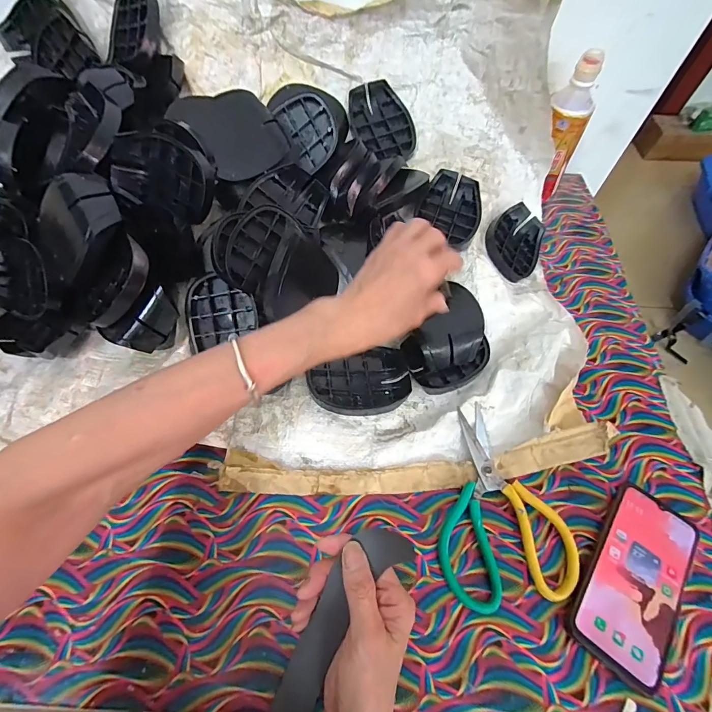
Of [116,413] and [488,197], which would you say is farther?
[488,197]

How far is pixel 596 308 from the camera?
0.515 m

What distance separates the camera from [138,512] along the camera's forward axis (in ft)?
1.193

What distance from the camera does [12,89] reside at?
15.32 inches

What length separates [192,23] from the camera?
1.655ft

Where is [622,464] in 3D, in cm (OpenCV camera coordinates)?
(29.5, 12.0, 40.2)

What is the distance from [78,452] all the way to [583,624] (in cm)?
41.2

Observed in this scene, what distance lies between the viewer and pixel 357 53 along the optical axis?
0.531 metres

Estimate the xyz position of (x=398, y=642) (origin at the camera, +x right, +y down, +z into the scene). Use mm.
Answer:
(31, 207, 262)

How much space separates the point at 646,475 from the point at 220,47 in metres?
0.761

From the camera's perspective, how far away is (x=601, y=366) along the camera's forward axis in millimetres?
461

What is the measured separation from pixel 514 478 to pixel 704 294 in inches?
55.42

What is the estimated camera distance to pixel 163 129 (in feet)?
1.277

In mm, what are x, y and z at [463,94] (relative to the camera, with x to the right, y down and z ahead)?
(163, -398, 553)

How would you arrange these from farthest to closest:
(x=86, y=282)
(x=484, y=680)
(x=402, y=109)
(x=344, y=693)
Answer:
1. (x=402, y=109)
2. (x=86, y=282)
3. (x=484, y=680)
4. (x=344, y=693)

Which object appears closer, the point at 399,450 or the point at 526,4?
the point at 399,450

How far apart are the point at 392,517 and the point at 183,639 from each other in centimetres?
20.8

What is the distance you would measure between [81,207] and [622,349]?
2.133 feet

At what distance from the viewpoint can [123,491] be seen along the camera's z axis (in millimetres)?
241

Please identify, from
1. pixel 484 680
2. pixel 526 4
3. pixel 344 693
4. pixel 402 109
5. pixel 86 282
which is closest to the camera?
pixel 344 693

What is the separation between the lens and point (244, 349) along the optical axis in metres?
0.264

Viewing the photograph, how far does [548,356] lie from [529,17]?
0.429 metres

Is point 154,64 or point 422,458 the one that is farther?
point 154,64
